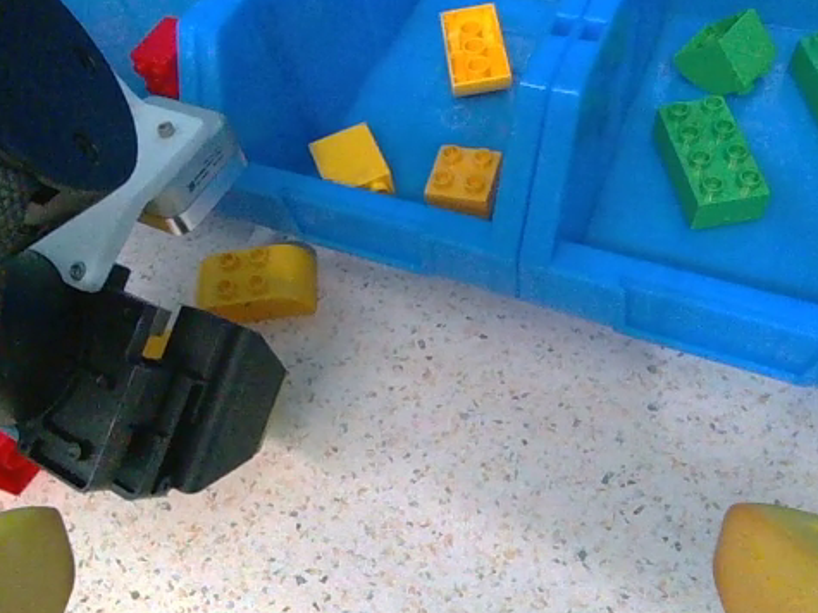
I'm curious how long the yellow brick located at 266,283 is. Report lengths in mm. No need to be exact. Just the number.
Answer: 59
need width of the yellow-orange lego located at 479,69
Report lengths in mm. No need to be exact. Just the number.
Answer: 30
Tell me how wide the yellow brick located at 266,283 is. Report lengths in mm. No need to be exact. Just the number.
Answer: 34
